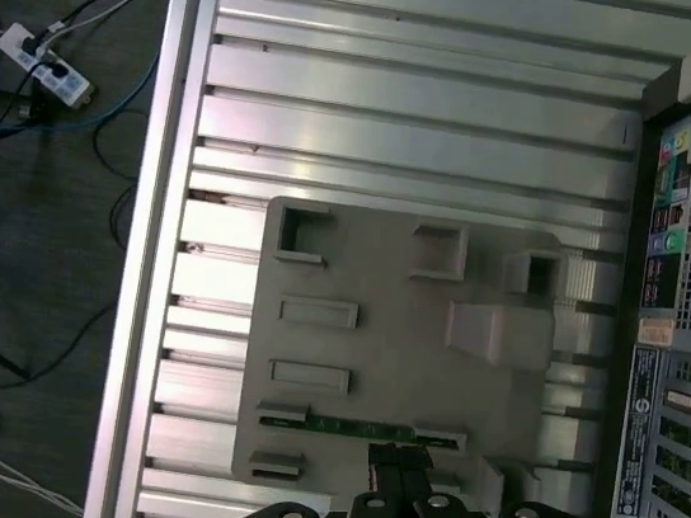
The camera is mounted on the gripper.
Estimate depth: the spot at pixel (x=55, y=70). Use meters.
That's 1.221 meters.

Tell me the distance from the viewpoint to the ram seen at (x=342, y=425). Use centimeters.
I'd estimate 34.8 centimeters.

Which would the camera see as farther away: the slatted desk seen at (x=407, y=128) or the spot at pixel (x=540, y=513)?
Farther: the slatted desk seen at (x=407, y=128)

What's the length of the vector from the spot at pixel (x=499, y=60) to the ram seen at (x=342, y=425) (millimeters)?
They're about 295 millimeters apart.

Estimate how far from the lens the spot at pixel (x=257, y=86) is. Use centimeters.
The camera is 38.3 centimeters from the spot at pixel (x=257, y=86).

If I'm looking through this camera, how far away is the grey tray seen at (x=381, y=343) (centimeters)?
It's 36.0 centimeters away.

